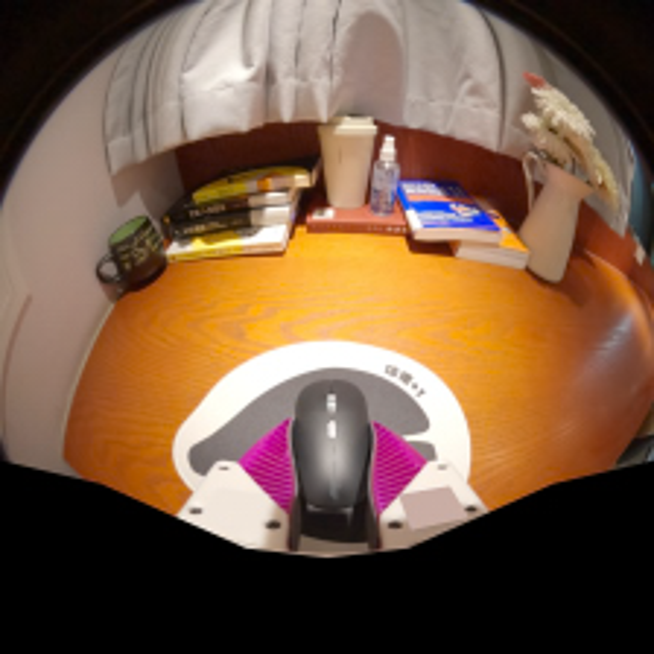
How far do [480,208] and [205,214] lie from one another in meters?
0.463

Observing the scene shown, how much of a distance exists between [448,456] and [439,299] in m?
0.190

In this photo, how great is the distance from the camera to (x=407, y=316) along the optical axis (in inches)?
11.00

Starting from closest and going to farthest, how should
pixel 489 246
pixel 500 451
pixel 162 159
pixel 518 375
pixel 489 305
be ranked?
1. pixel 500 451
2. pixel 518 375
3. pixel 489 305
4. pixel 489 246
5. pixel 162 159

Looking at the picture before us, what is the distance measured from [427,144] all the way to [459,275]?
29.4 centimetres

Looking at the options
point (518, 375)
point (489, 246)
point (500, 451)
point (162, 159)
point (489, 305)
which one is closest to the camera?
point (500, 451)

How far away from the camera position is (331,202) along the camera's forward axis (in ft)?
1.320

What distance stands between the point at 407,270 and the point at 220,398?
0.914 feet

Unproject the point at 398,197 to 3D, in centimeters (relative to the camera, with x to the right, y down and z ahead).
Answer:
(12.9, -23.6, 41.2)

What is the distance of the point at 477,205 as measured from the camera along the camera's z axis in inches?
14.02

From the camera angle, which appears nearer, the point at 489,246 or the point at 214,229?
the point at 489,246

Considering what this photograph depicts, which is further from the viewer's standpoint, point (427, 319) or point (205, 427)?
point (427, 319)

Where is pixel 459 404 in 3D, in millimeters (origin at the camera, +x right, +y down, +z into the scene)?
(125, 74, 211)

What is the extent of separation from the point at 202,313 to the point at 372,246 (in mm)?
257

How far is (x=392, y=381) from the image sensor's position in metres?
0.228

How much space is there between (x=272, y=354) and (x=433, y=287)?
0.215 m

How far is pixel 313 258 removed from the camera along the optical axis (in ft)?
1.152

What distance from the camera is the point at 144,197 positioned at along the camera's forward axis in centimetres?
34.2

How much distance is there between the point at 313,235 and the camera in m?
0.392

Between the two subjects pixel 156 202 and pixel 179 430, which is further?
pixel 156 202

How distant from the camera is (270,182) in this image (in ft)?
1.115

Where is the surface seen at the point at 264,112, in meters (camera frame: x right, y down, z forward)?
(-0.079, -0.268, 0.225)

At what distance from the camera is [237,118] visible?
0.196 m
